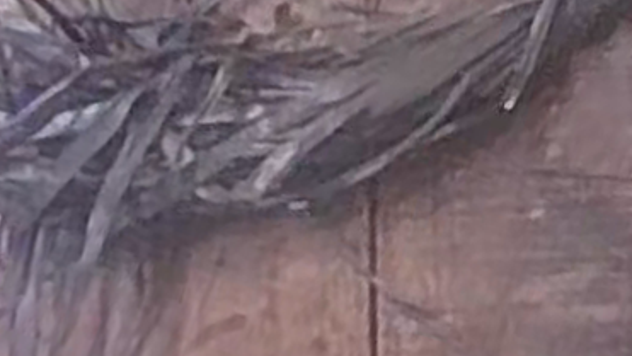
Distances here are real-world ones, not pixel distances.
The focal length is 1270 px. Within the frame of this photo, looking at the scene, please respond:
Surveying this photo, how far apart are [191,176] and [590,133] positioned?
0.192m

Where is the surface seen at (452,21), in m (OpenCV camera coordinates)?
(0.063, -0.073, 0.589)

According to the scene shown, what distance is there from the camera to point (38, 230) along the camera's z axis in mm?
572

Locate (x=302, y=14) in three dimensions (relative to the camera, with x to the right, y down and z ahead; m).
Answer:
(-0.007, -0.081, 0.631)

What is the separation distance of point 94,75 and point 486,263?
20.3cm

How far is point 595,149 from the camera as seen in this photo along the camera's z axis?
23.93 inches

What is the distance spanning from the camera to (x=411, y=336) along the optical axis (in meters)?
0.601

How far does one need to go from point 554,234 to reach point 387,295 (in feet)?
0.277

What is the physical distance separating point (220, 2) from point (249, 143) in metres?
0.107

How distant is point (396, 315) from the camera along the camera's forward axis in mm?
602

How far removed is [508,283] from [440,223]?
0.043 m

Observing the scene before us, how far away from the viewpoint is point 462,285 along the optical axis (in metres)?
0.602

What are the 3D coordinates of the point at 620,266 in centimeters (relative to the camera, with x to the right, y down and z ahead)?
(14.3, 4.2, 59.3)

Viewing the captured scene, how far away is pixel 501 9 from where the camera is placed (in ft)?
1.936

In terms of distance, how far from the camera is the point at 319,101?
1.874 feet

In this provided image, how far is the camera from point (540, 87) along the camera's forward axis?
60.6 cm

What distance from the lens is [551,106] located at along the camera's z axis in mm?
611

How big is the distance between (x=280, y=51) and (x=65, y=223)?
126 mm
